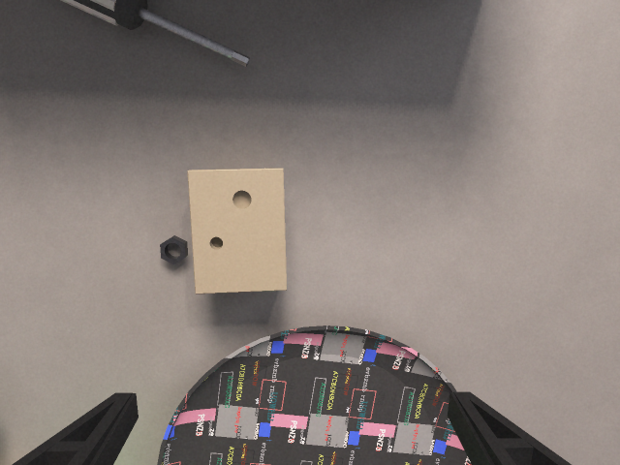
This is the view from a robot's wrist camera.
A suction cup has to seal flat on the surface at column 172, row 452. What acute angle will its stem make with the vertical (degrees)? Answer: 31°
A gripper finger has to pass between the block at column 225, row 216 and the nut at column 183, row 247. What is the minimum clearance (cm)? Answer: 1.2 centimeters
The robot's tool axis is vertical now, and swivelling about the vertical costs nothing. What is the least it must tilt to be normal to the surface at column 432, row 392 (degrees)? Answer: 23°
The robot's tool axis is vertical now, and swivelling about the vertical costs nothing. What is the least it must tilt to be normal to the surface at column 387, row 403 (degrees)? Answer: 0°
